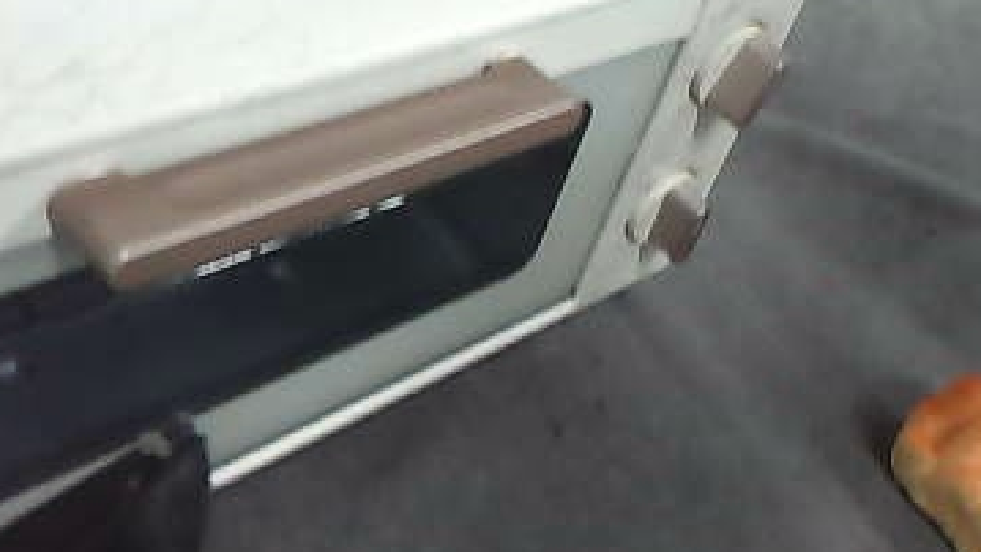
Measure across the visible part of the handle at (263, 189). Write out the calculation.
True span ≈ 13.4 cm
Edge pixels: (73, 244), (578, 101)
Apparent span = √((578 − 73)² + (244 − 101)²) = 525 px
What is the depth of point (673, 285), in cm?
58.6
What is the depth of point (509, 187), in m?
0.421
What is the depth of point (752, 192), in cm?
66.0
